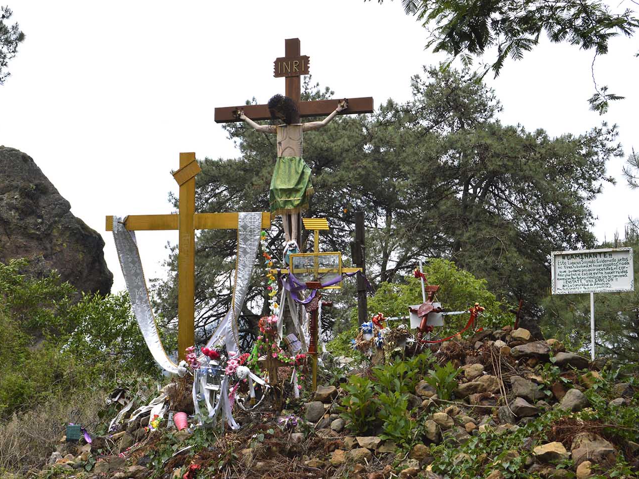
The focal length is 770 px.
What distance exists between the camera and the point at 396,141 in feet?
54.8

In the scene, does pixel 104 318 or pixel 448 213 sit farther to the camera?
pixel 448 213

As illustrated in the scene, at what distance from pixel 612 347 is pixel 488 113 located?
716 centimetres

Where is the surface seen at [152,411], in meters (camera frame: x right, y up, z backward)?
(-1.69, -1.74, -7.75)

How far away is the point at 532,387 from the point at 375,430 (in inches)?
56.2

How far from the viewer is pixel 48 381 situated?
9877 millimetres

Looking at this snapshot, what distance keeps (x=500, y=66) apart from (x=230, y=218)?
3709 mm

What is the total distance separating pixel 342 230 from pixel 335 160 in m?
1.55

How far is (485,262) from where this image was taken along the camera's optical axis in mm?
14667

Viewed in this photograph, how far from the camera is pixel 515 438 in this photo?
5887 mm

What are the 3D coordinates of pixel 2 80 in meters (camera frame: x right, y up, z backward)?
(-6.45, 3.24, -15.59)

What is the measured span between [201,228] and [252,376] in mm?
1906

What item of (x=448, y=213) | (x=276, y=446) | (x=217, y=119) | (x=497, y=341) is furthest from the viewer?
(x=448, y=213)

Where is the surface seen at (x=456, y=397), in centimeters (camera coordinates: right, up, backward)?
(124, -144, -700)

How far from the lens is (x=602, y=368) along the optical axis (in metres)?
7.25

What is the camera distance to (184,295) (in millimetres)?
8676

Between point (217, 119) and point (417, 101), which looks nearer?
point (217, 119)

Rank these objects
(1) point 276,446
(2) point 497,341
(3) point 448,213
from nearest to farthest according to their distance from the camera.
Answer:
1. (1) point 276,446
2. (2) point 497,341
3. (3) point 448,213

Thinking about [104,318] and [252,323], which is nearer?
[104,318]

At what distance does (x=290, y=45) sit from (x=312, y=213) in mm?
7554

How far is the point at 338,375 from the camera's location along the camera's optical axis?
8.18m

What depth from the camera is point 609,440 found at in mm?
5900

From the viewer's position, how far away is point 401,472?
229 inches
